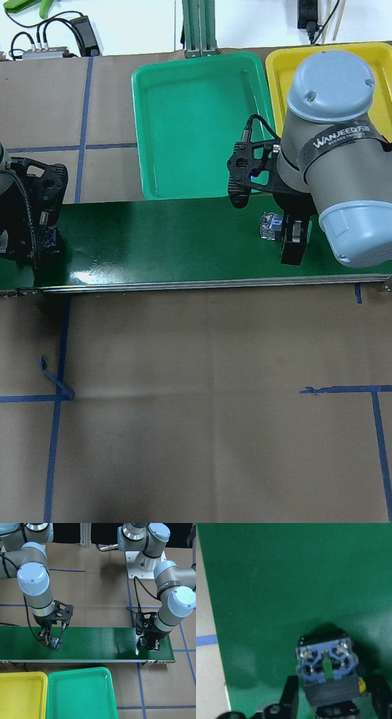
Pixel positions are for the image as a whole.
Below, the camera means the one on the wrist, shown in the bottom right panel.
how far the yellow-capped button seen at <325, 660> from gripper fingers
It's 4cm.

